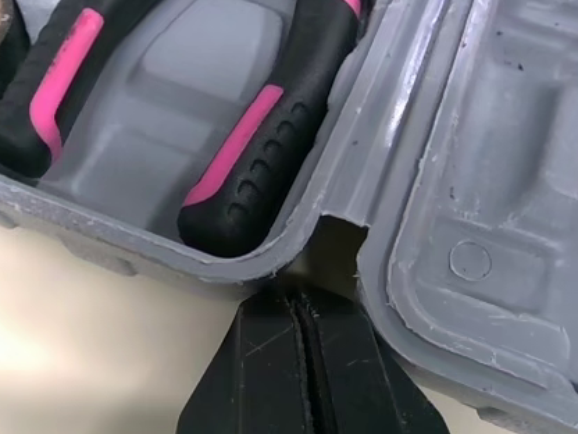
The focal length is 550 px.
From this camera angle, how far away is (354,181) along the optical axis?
0.09 metres

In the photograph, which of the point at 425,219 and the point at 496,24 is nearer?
the point at 425,219

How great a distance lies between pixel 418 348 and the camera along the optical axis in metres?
0.08

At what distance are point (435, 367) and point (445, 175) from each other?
3.8cm

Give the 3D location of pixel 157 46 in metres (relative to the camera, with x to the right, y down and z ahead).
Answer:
(-0.027, -0.035, 0.113)

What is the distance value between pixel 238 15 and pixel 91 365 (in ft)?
0.25

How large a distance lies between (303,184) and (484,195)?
3.4cm

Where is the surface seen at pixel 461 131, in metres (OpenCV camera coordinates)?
(0.032, -0.016, 0.106)

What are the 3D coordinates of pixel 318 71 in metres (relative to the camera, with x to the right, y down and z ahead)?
(0.005, -0.026, 0.100)

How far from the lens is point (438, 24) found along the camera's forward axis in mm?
102

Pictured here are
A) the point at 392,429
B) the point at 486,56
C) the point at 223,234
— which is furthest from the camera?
the point at 486,56

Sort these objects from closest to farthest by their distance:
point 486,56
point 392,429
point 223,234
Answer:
point 392,429 < point 223,234 < point 486,56

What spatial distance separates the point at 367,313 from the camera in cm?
7.8

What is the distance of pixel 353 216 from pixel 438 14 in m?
0.04

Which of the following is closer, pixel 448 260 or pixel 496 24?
pixel 448 260

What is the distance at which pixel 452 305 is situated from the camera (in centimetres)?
8.3

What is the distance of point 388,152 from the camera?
0.293 feet

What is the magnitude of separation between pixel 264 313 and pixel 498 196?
1.97 inches

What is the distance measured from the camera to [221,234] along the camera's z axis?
0.09 metres

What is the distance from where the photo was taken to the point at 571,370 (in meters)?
0.09

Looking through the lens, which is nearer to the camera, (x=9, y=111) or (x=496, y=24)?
(x=9, y=111)

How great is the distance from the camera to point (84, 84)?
0.326ft
